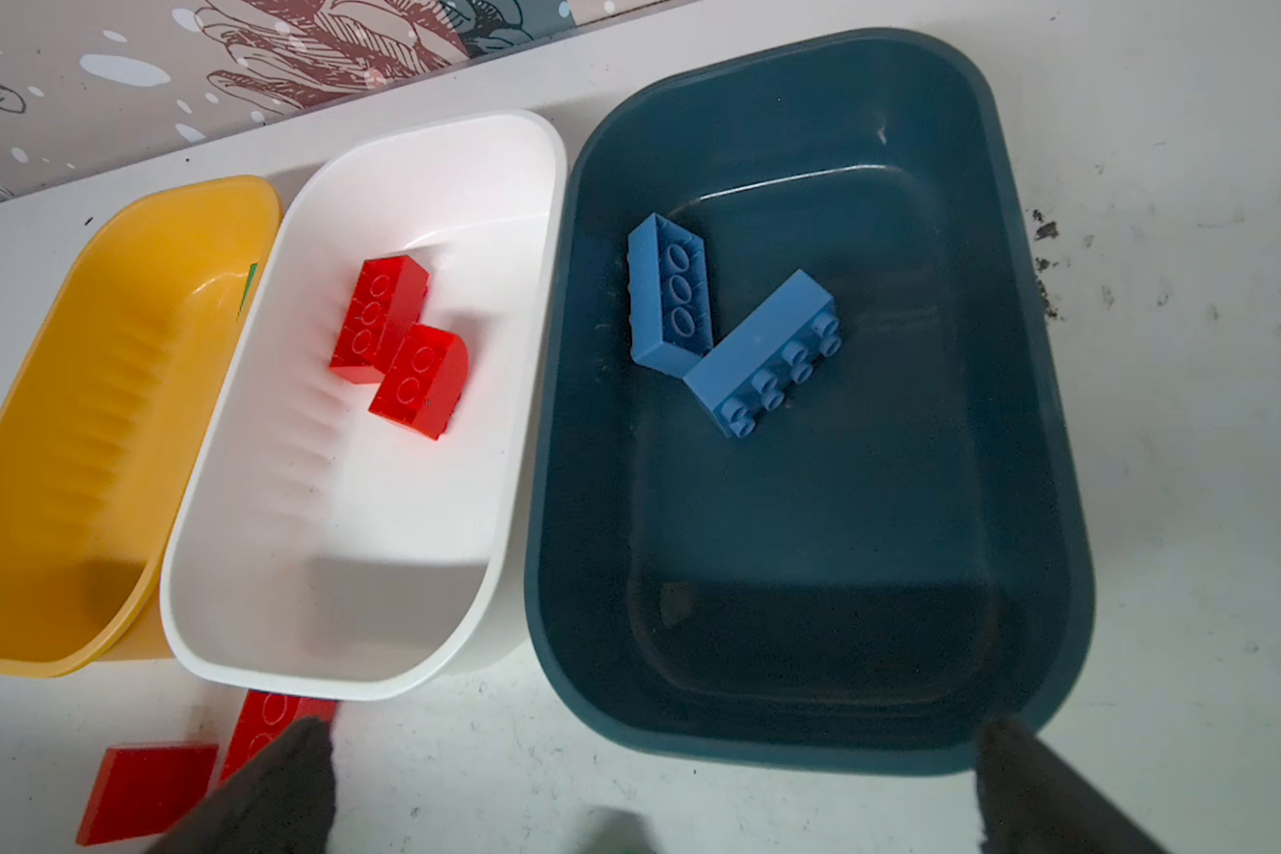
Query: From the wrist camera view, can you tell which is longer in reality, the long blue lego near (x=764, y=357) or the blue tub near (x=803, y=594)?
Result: The blue tub
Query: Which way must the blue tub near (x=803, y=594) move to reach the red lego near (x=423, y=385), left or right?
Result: Left
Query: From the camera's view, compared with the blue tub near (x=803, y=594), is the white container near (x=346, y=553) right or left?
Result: Left
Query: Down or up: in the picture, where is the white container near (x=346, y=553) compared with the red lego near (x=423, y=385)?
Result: Down
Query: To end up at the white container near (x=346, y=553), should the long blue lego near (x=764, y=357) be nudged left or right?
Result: Left
